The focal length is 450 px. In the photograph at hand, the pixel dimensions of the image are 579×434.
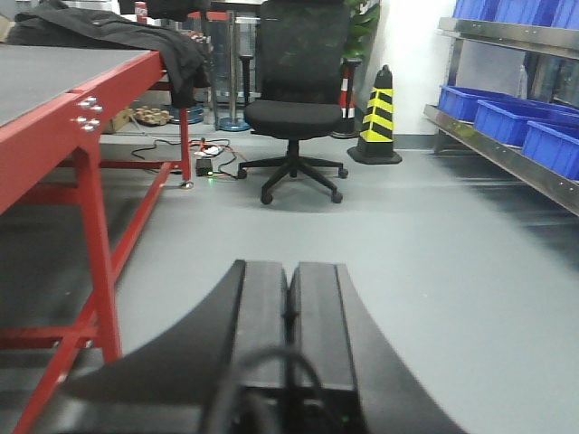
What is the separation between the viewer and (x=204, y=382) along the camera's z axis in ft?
0.227

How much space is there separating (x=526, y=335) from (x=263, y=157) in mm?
1863

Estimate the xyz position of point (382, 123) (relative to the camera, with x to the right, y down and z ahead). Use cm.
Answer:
(67.3, -46.2, 289.6)

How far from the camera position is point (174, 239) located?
6.336 feet

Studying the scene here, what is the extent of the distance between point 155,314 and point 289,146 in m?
1.244

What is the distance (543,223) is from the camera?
2232mm

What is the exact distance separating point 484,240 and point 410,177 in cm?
78.0

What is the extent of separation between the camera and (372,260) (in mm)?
1842

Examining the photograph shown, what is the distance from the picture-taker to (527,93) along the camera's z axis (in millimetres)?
3062

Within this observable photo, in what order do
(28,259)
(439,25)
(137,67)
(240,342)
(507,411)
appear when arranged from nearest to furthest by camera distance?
(240,342) < (507,411) < (137,67) < (28,259) < (439,25)

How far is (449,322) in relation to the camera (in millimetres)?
1511

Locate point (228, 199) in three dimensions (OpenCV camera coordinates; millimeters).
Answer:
(-256, 22, 2344)

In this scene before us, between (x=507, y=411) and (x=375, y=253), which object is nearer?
(x=507, y=411)

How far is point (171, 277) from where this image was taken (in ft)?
5.498

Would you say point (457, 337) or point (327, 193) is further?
point (327, 193)

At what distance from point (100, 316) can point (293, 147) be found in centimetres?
150.3

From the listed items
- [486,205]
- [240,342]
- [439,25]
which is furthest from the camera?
[439,25]

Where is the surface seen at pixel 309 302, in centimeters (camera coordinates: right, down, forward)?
(0.7, 2.4, 10.0)

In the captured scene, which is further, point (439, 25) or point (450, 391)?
point (439, 25)

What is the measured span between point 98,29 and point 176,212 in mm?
880

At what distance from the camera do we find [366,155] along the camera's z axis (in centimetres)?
295.4

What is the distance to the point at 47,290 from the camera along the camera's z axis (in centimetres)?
157.0

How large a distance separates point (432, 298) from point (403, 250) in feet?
1.075
